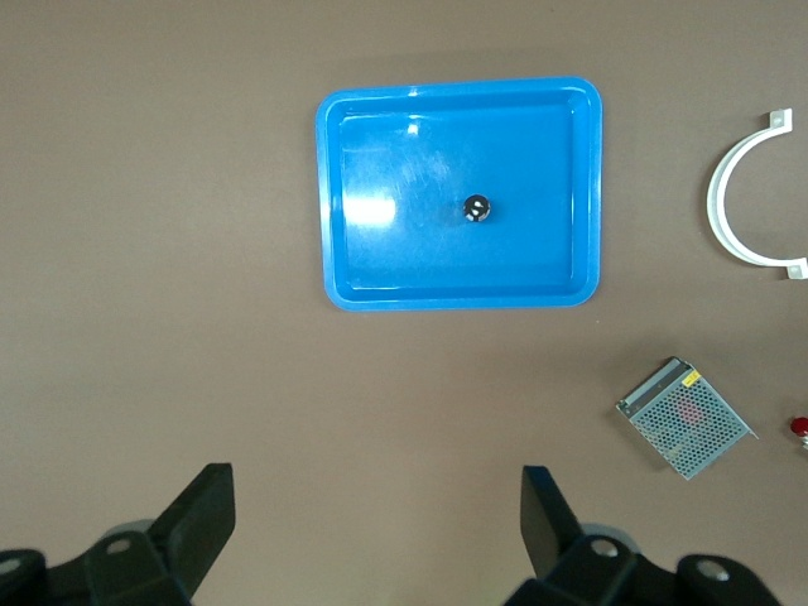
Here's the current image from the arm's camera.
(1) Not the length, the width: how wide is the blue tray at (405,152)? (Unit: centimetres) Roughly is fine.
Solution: 33
